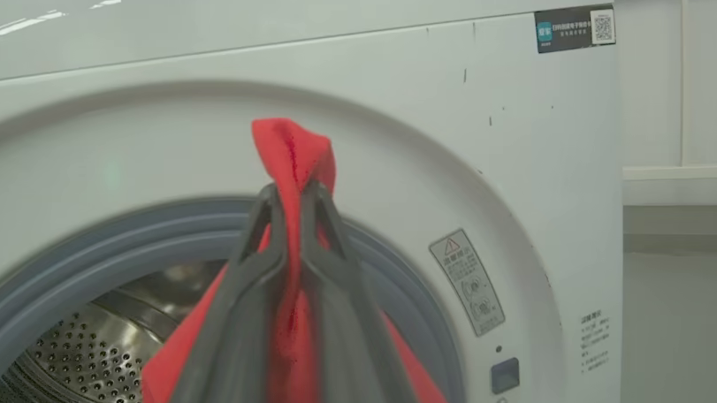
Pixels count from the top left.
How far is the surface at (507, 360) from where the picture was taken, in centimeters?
34.0 cm
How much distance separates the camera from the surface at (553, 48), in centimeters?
27.9 cm
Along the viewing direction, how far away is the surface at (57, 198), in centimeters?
19.3 cm
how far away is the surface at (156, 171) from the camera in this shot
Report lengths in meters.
0.209 m
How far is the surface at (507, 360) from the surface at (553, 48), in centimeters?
21.9 cm
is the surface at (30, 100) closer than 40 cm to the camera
Yes
